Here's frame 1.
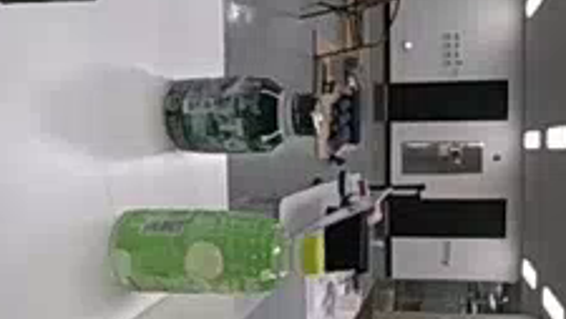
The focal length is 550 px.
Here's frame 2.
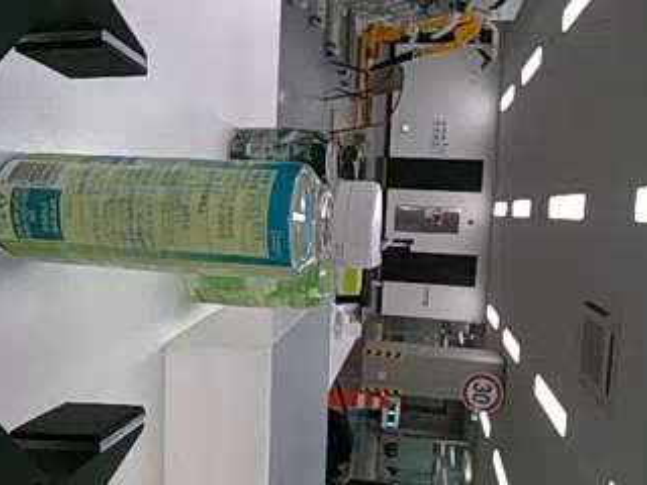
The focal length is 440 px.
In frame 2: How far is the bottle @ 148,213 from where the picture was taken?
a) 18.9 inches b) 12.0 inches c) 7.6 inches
c
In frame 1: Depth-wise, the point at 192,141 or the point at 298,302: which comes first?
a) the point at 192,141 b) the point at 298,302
a
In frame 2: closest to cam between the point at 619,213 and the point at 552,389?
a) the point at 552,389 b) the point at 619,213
b
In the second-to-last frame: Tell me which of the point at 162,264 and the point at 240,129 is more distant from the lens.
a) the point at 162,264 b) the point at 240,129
b
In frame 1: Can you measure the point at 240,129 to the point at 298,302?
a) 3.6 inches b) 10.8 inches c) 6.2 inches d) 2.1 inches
b
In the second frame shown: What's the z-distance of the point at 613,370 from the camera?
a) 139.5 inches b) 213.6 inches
a
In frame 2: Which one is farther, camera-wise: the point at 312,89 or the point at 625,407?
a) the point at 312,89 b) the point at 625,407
a
